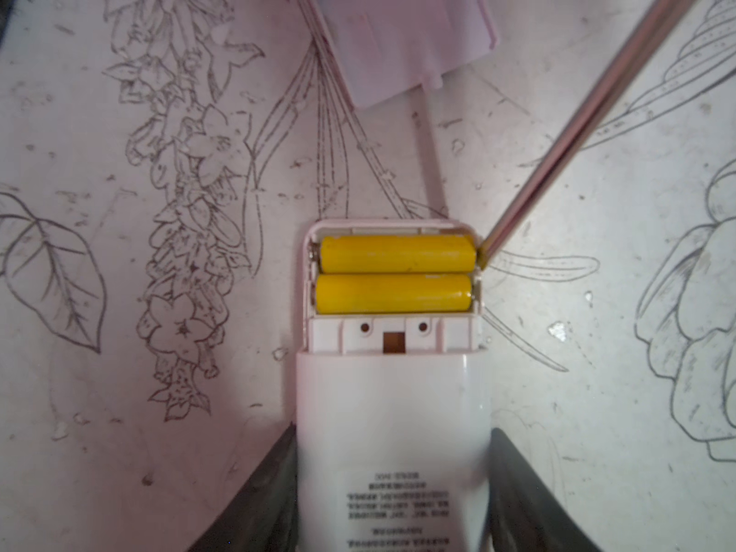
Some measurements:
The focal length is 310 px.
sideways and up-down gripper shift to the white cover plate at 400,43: right by 0.4 centimeters, up by 10.3 centimeters
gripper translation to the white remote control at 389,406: left by 0.0 centimeters, up by 2.2 centimeters, back by 0.4 centimeters
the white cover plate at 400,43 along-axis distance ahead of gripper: 5.2 centimeters
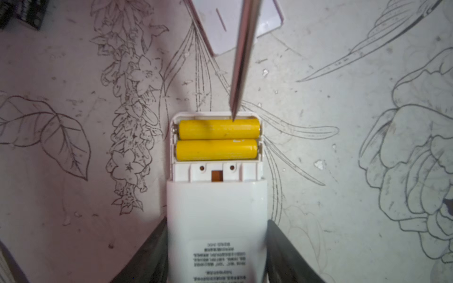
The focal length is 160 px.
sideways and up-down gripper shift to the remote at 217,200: right by 0.1 centimeters, up by 2.5 centimeters
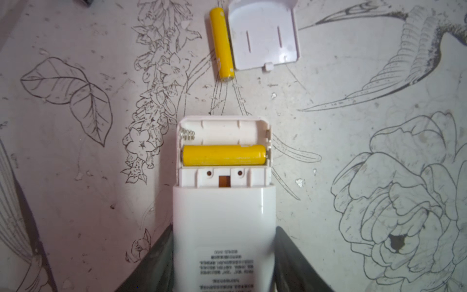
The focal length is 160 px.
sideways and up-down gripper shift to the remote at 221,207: left by 0.0 centimeters, up by 2.6 centimeters
